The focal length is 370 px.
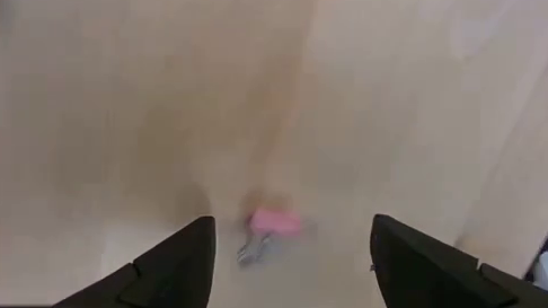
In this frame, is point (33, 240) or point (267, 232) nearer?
point (33, 240)

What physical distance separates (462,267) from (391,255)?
0.83 inches

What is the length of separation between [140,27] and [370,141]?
0.257ft

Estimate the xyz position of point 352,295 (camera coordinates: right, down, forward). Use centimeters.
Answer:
(3.2, 5.8, 14.8)

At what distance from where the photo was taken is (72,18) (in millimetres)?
85

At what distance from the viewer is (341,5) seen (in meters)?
0.104

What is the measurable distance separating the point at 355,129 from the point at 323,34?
0.032 m

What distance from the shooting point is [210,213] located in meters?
0.115

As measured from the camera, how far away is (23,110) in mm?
89

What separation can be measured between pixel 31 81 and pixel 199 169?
0.048 metres

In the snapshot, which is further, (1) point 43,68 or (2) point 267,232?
(2) point 267,232

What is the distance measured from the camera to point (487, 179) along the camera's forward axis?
148 mm

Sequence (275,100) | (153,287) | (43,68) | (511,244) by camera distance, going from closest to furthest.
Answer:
(153,287), (43,68), (275,100), (511,244)

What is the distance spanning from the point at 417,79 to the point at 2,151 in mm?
122

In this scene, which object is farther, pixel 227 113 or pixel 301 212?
pixel 301 212

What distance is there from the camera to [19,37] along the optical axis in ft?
0.274

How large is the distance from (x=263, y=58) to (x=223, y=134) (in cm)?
2.4

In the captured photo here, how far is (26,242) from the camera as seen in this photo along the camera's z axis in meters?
0.100

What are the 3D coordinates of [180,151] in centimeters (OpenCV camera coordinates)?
(-2.7, -0.1, 10.5)

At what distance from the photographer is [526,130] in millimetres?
145

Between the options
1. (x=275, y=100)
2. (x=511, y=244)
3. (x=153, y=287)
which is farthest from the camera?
(x=511, y=244)

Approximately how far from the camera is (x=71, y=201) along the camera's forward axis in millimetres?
100

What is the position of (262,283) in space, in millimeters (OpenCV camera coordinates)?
(-4, 47, 131)
